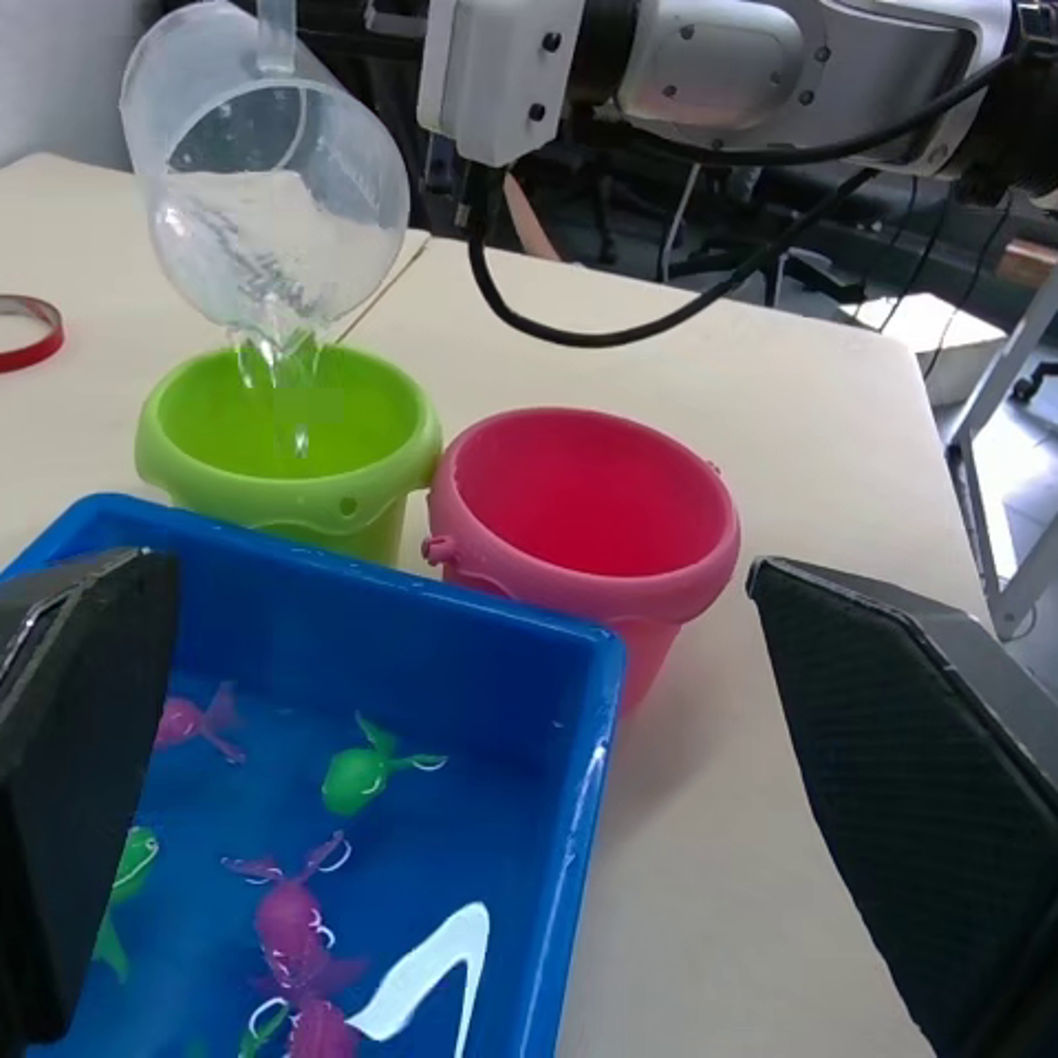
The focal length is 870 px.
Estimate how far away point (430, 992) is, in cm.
22.0
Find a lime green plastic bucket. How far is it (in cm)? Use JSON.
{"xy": [285, 441], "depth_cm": 34.8}
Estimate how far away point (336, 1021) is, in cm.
21.1
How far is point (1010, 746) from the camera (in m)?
0.06
